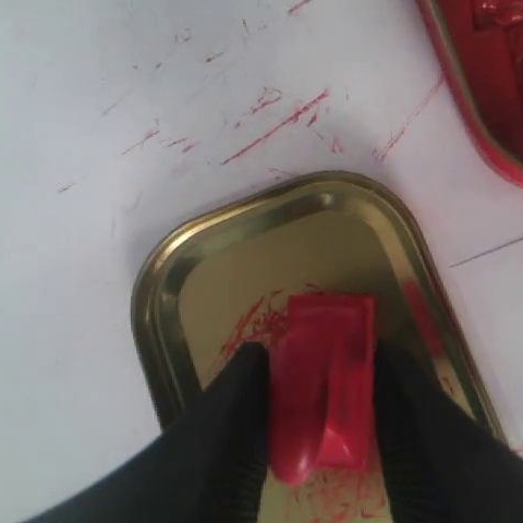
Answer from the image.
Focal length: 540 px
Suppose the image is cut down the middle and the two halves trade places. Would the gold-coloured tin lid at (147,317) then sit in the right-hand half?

Yes

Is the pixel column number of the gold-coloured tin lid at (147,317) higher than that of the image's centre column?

No

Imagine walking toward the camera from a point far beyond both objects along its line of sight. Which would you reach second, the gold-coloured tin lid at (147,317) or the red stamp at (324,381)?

The red stamp

